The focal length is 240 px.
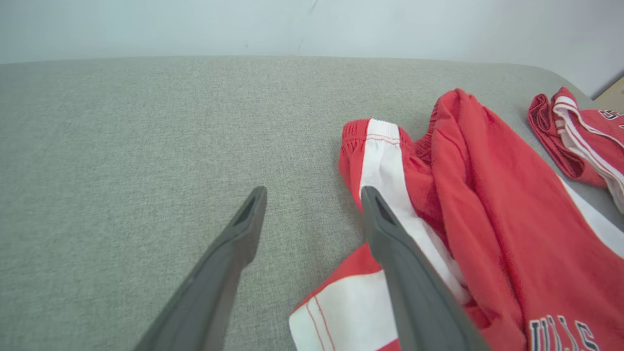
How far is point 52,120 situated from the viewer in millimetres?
189

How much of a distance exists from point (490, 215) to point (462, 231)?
1.10 inches

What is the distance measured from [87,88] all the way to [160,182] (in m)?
0.145

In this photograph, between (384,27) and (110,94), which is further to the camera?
(384,27)

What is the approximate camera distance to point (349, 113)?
24.2 centimetres

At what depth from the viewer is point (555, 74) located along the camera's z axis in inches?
18.22

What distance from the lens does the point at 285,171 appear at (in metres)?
0.187

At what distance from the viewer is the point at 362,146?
16.5 cm

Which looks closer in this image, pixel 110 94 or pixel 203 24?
pixel 110 94

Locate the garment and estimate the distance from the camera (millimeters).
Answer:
(487, 195), 149 millimeters

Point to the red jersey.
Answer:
(579,132)

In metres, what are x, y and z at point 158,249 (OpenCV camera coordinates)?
(-0.092, 0.049, 0.143)

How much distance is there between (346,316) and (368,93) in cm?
22.4

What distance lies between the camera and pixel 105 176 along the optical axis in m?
0.165

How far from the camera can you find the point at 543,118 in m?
0.270

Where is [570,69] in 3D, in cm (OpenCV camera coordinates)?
(85.7, -32.5, 73.4)

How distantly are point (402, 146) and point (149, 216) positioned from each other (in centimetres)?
17.4

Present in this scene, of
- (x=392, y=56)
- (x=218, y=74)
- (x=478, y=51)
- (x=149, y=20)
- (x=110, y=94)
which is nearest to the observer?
(x=110, y=94)

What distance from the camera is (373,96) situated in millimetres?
270
